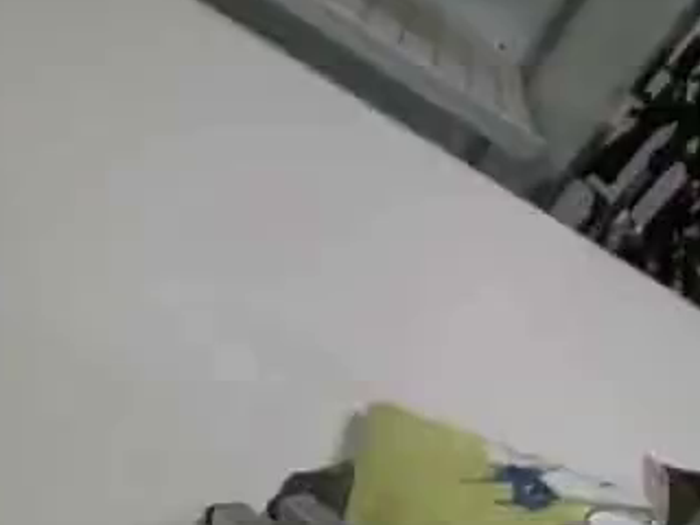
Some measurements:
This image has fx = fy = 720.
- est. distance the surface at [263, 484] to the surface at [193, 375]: 2.0 in.
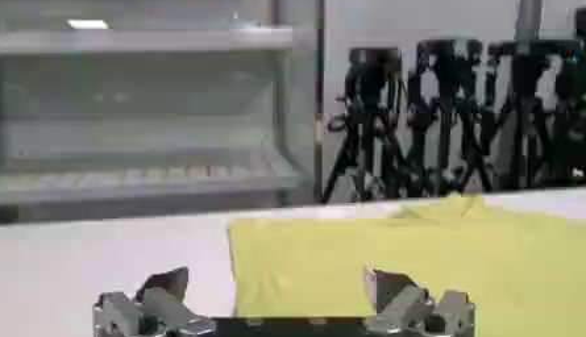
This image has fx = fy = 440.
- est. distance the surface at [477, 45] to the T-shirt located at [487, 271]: 43.3 in.
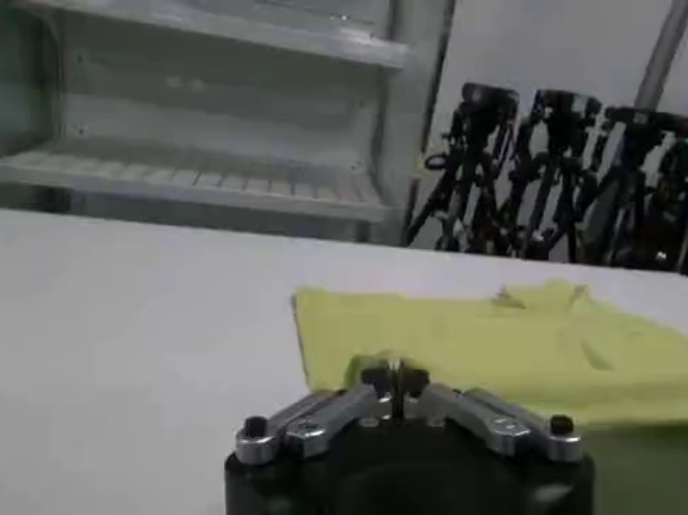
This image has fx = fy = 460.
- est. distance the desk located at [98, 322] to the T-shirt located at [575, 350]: 19.3 in.
